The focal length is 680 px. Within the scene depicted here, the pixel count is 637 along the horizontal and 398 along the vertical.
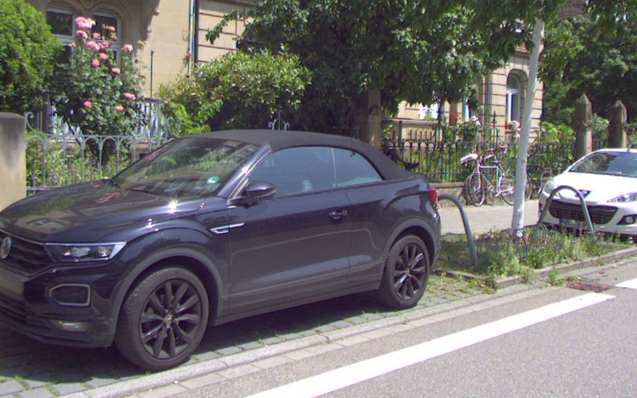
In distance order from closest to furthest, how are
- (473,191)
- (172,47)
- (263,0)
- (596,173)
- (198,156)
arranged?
1. (198,156)
2. (596,173)
3. (263,0)
4. (473,191)
5. (172,47)

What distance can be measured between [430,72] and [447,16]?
1.40m

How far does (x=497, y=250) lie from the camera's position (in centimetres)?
795

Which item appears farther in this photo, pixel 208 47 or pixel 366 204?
pixel 208 47

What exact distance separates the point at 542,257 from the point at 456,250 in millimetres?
1150

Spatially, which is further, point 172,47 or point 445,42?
point 172,47

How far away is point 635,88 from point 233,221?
142ft

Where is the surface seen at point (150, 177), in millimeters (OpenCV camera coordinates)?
(-1385, -169, 5486)

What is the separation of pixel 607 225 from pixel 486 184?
4.40 metres

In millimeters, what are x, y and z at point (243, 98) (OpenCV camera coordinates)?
(-1203, -1551, 10762)

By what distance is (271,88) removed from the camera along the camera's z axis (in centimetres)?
1087

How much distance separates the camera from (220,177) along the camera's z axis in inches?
196

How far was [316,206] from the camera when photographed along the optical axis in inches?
208

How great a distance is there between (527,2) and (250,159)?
464cm

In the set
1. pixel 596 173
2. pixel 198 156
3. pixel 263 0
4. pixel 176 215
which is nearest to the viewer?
pixel 176 215

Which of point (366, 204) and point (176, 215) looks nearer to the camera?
point (176, 215)

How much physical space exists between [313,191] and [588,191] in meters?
6.94

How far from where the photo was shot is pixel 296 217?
16.9ft

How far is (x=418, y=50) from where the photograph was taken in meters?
11.2

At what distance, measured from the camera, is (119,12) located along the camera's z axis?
15067 millimetres

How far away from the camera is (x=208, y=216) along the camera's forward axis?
15.2ft

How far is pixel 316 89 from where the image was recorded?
11.4 meters

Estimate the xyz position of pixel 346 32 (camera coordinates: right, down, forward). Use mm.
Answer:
(524, -3107, 13031)
